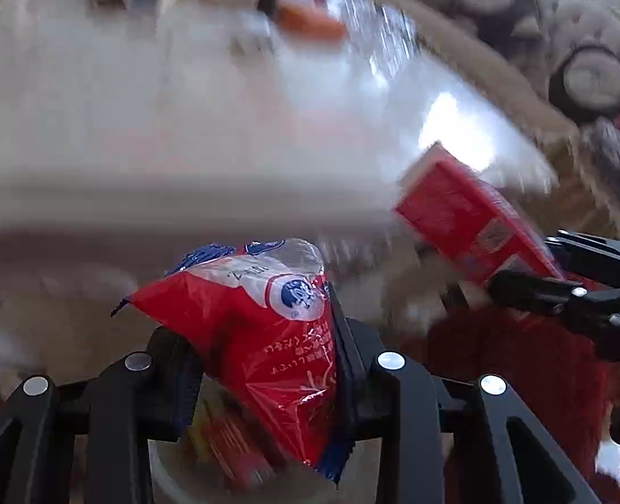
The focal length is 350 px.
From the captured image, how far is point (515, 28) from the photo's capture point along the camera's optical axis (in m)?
1.109

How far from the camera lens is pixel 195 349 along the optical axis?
0.267 feet

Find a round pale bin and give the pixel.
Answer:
(172, 487)

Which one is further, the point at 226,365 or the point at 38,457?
the point at 226,365

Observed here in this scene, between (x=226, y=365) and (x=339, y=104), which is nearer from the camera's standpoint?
(x=226, y=365)

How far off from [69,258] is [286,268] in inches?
4.77

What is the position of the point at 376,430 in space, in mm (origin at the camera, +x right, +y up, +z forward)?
(15, -39, 68)

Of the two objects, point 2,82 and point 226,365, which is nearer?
point 226,365

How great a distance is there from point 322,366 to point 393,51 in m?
0.532

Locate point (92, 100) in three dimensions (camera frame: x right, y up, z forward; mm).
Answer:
(-151, 105, 192)

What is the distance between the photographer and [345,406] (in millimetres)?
72

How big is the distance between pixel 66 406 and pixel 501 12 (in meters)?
1.783

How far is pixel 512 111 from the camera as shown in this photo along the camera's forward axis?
2.707 feet

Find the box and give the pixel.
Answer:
(461, 208)

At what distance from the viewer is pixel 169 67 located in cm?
24.7

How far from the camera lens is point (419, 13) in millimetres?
1073

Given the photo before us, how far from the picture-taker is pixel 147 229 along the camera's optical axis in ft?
0.546

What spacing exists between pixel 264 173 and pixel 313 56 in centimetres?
22.9

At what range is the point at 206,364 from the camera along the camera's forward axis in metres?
0.083
